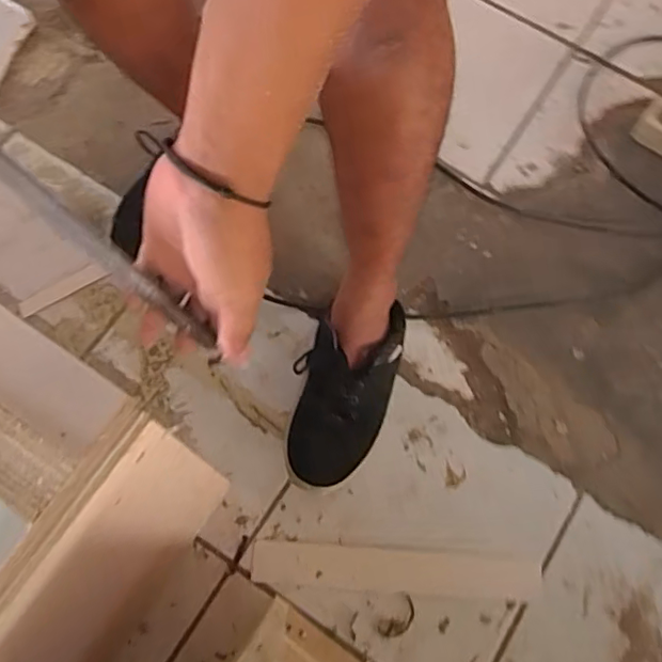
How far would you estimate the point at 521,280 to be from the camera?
0.83 meters

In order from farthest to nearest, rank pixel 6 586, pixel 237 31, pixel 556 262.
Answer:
pixel 556 262
pixel 6 586
pixel 237 31

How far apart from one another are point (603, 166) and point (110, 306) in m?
0.71

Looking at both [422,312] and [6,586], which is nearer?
[6,586]

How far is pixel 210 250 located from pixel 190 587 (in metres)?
0.51

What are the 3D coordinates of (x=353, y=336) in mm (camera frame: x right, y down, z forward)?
(26, 7, 698)

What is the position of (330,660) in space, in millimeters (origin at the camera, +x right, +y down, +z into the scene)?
(-1, 363, 676)

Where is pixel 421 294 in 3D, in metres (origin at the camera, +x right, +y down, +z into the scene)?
(0.121, -0.050, 0.826)

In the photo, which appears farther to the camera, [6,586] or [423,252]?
[423,252]

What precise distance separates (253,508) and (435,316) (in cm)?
33.9

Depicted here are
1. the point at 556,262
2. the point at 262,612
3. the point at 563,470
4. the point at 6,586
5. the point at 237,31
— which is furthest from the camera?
the point at 556,262

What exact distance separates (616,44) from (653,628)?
85.2 cm

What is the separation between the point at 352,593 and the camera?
707 millimetres

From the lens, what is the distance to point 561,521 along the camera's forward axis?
745 mm

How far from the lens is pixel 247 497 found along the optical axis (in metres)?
0.73

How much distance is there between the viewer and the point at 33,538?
0.33m

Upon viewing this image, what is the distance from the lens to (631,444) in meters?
0.78

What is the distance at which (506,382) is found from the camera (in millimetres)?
791

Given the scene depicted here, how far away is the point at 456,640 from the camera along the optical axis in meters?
0.69

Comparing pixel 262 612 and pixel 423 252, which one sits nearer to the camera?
pixel 262 612

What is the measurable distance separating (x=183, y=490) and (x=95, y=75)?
26.33 inches

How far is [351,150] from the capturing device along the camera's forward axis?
0.49 meters

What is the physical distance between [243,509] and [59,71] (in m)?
0.69
